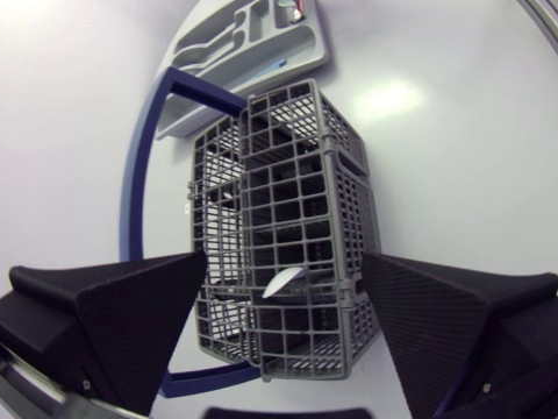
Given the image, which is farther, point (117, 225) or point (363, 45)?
point (117, 225)

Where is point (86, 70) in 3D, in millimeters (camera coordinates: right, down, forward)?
(-552, -378, 520)

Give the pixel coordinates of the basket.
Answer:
[273,199]

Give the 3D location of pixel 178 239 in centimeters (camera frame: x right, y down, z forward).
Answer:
(-18.4, 5.6, 45.9)

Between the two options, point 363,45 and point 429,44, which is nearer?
point 429,44

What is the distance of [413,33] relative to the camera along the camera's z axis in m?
0.249

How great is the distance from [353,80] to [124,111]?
0.653 metres

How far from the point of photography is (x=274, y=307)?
0.593 feet

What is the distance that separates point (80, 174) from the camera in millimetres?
511

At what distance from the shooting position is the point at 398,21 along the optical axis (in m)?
0.261

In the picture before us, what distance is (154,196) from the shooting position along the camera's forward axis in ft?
1.769

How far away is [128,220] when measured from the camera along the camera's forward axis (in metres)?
0.120

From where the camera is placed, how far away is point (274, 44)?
35.0 centimetres

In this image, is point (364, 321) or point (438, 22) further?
point (438, 22)

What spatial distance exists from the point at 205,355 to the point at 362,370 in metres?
0.265

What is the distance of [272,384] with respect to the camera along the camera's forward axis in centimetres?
30.3

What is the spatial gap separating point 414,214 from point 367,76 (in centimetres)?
17.8

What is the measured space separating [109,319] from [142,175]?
97mm
